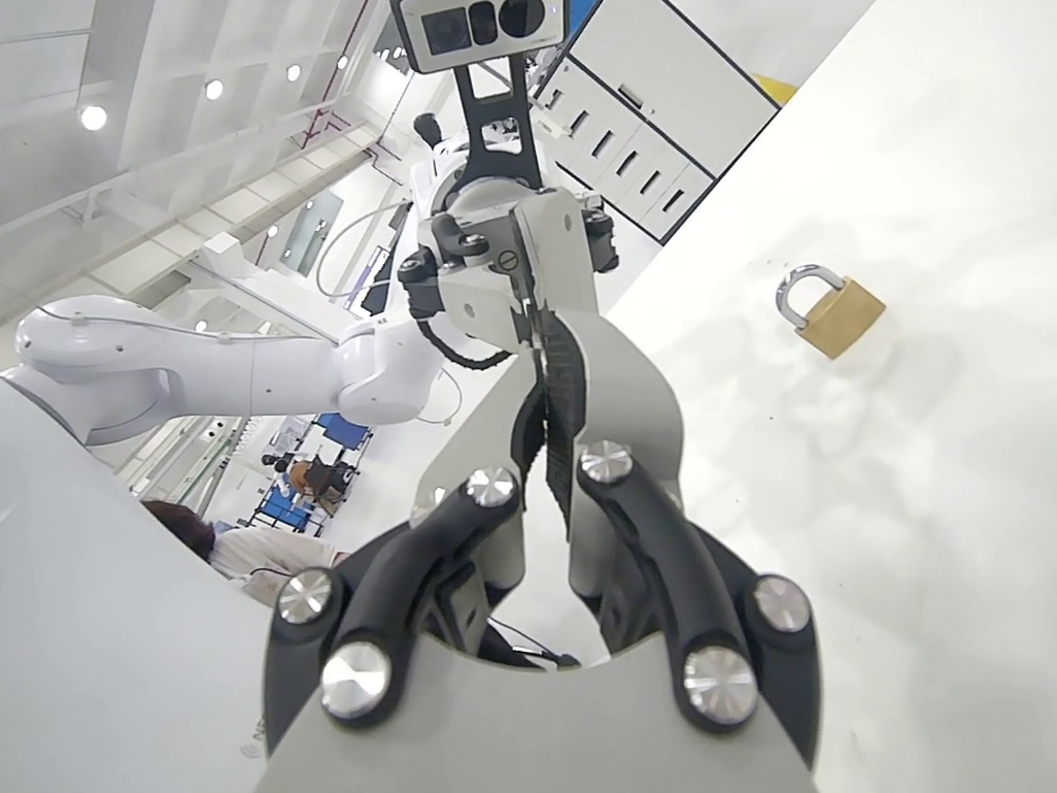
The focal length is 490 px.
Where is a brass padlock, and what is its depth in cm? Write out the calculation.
Pixel: (831, 311)
Endpoints: (800, 336), (847, 278)
Span in the image = √((847 − 800)² + (336 − 278)²) = 75 px
Physical span ≈ 4.5 cm
Distance from the camera = focal length × physical span ÷ span in the image = 490 × 4.5 ÷ 75 = 29.4 cm
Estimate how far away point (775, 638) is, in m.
0.065
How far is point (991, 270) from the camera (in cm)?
24.5
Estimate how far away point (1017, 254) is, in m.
0.237
